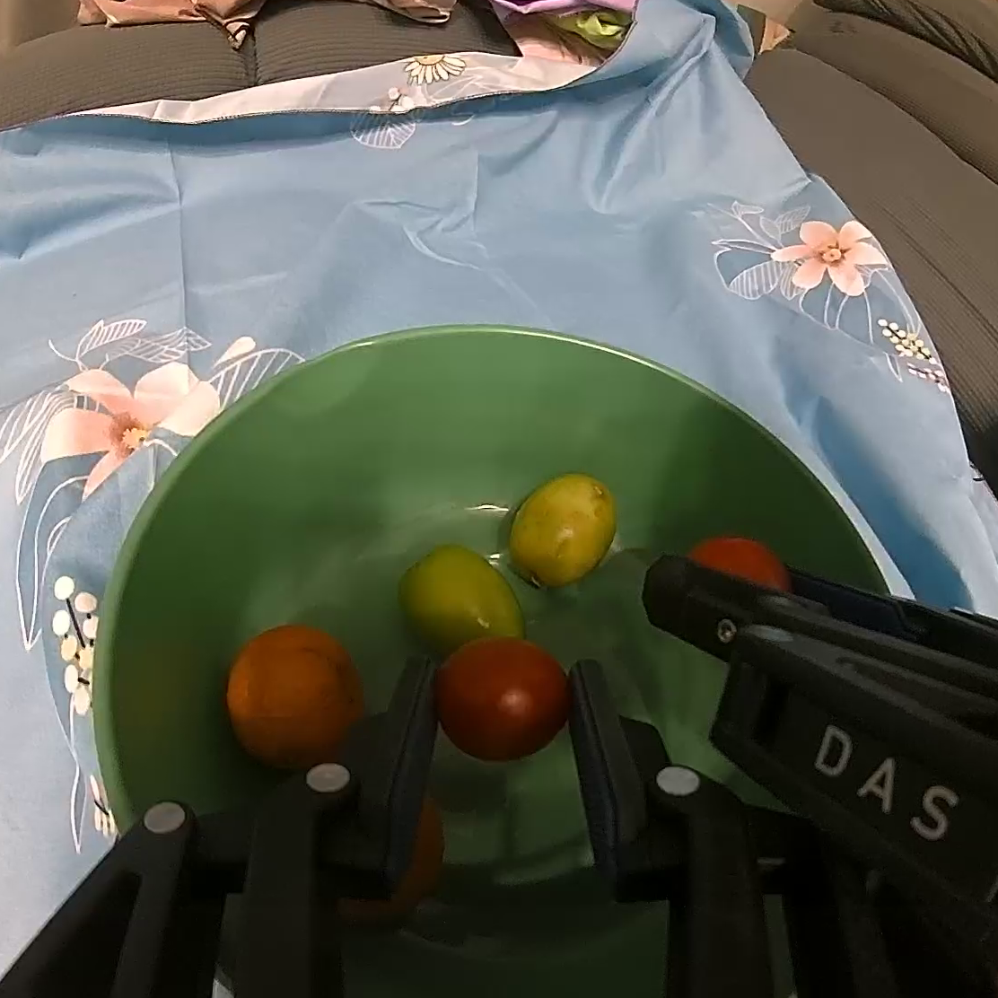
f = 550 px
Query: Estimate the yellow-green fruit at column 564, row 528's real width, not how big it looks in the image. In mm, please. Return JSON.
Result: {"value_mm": 43}
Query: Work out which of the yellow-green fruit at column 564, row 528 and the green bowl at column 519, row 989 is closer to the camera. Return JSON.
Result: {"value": "green bowl"}
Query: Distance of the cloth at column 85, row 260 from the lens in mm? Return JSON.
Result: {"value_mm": 271}
